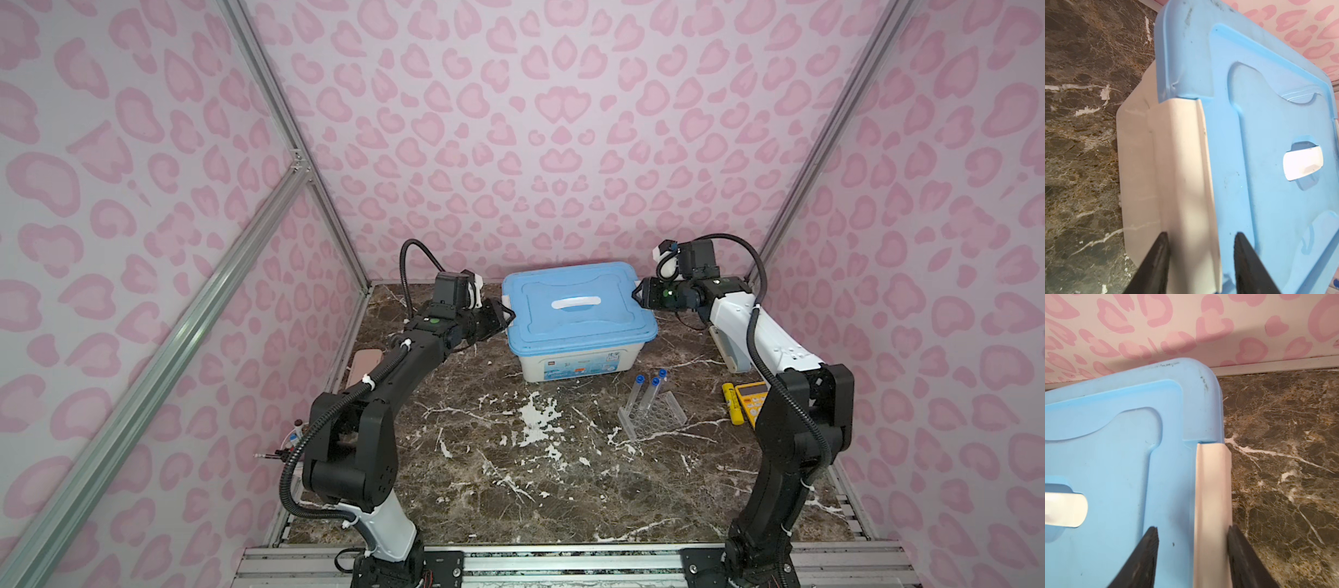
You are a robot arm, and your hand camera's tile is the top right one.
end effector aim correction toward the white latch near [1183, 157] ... Left by 0.8 cm, then up by 3.5 cm
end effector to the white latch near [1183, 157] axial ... 2.1 cm
